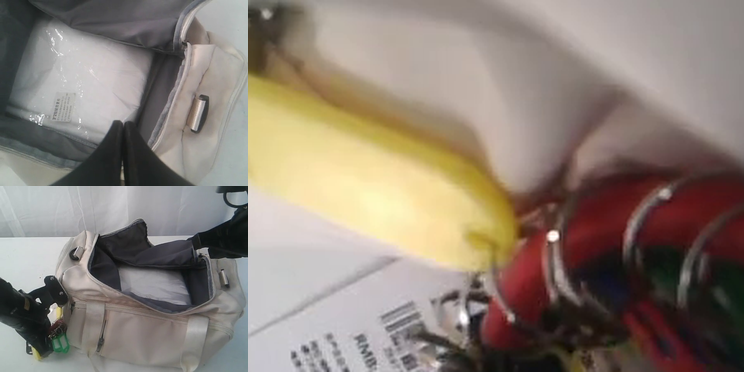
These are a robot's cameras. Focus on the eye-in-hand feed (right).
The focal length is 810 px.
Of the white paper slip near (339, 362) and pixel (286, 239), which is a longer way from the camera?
white paper slip near (339, 362)
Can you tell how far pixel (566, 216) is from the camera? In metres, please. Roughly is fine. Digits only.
0.11
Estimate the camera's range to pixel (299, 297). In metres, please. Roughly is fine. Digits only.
0.17
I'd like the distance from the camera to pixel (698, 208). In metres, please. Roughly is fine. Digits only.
0.10
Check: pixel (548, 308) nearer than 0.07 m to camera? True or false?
False.
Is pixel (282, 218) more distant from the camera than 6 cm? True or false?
True.
